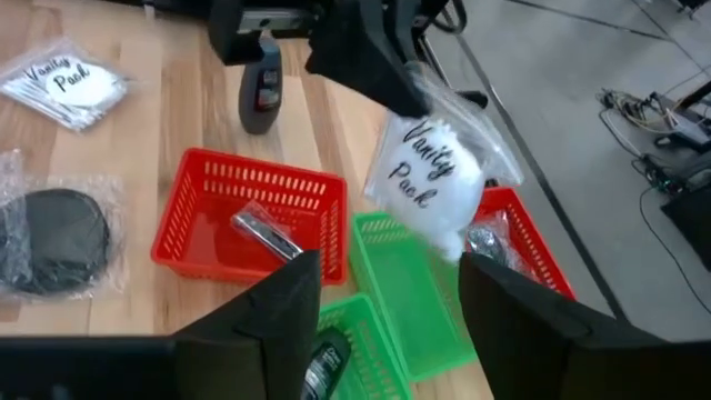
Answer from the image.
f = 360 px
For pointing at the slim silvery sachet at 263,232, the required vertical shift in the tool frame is down.
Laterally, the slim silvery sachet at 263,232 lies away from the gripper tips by 102 mm left.
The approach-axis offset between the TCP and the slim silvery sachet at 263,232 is 225 mm.
